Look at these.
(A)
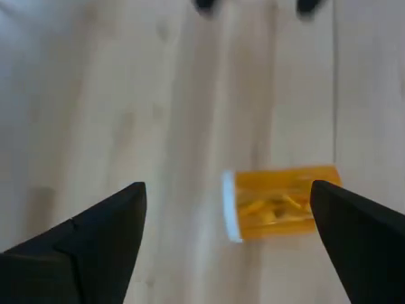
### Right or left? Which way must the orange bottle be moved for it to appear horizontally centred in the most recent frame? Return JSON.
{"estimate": "left"}

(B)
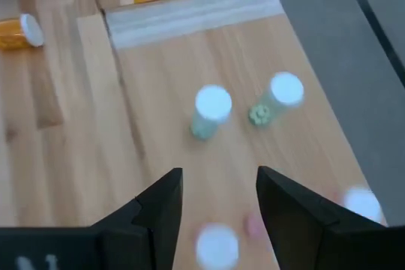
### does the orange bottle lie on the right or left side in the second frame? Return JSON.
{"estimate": "left"}

